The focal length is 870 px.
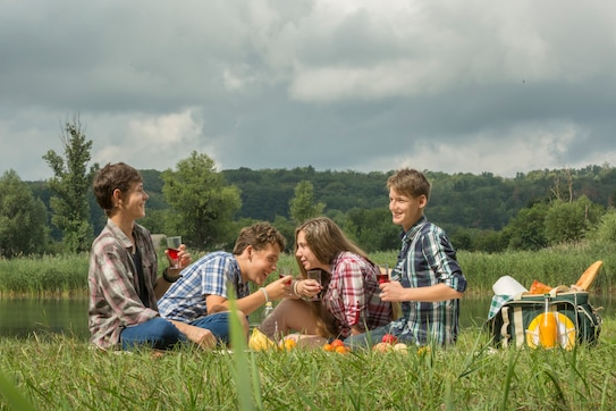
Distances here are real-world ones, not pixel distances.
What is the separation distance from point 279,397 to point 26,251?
1970 inches

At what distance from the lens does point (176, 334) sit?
14.0ft

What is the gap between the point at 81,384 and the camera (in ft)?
9.14

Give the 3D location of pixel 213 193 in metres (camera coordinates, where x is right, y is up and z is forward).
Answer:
(-4.81, 0.61, 44.17)

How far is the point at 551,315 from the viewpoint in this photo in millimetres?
4591

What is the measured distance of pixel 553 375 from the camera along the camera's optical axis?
2.40 meters

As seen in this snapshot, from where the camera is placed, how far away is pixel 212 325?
462cm

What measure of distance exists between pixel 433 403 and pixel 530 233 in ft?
159

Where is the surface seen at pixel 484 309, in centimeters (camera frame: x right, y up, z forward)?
(295, -173, 1444)

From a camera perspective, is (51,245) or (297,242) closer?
(297,242)

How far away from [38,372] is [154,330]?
1106mm

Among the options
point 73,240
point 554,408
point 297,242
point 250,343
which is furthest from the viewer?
point 73,240

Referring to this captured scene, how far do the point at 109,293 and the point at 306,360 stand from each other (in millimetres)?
1558

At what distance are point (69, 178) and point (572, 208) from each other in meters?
22.3

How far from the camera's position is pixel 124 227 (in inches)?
177

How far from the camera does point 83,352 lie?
12.5ft

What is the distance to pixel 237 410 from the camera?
84.0 inches

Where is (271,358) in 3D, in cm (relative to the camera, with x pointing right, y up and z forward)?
(-14, -57, 324)

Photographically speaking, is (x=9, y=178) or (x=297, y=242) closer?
(x=297, y=242)

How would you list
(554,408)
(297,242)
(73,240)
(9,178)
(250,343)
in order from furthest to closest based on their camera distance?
1. (9,178)
2. (73,240)
3. (297,242)
4. (250,343)
5. (554,408)

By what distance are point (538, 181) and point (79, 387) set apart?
7721 cm

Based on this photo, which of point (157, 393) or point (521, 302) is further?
point (521, 302)

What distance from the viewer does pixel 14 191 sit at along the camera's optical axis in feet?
162
